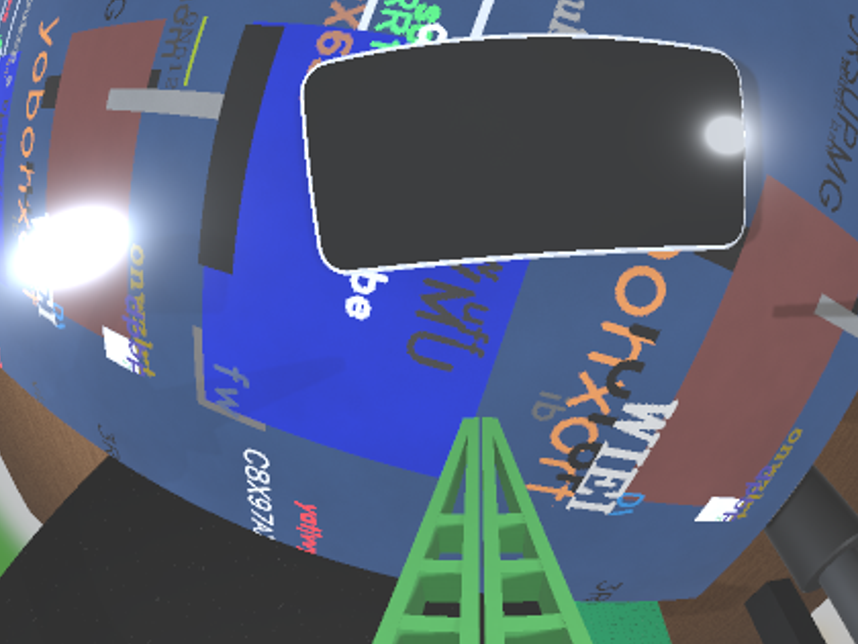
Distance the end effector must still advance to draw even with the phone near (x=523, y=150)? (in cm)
5.9 centimeters

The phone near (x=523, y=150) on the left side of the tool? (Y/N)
N

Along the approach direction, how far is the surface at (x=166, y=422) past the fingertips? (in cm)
7.1 centimeters

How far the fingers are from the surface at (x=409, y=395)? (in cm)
8.2 centimeters

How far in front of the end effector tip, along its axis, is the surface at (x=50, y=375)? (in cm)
7.2 centimeters

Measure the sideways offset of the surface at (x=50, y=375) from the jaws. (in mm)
320 millimeters to the left

